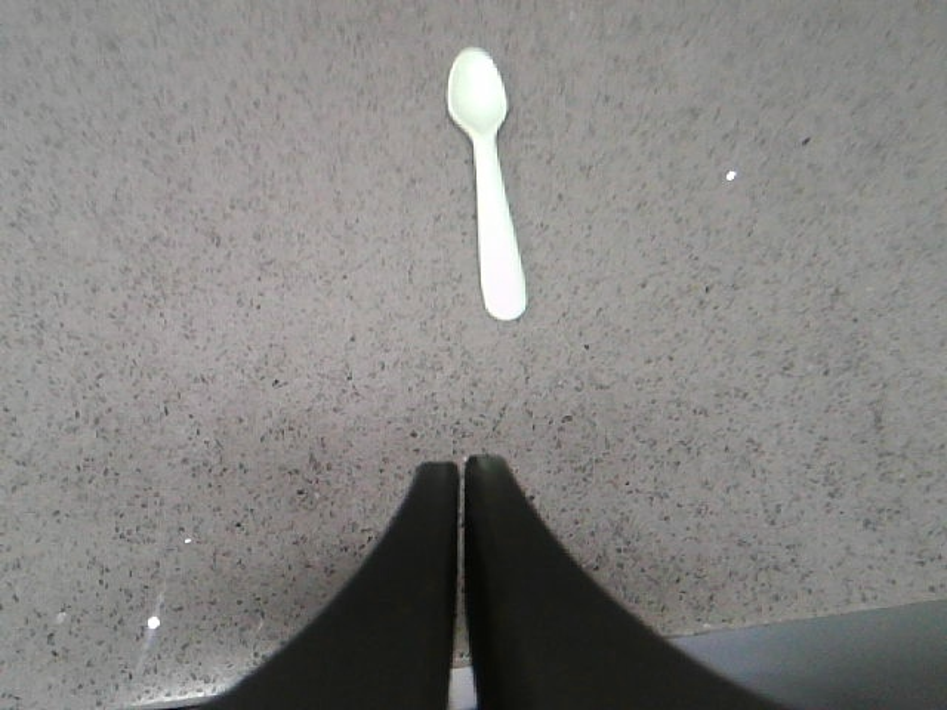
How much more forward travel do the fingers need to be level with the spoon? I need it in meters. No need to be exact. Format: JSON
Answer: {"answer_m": 0.32}
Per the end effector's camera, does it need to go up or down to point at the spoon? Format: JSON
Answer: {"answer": "up"}
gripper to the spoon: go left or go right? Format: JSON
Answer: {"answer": "right"}
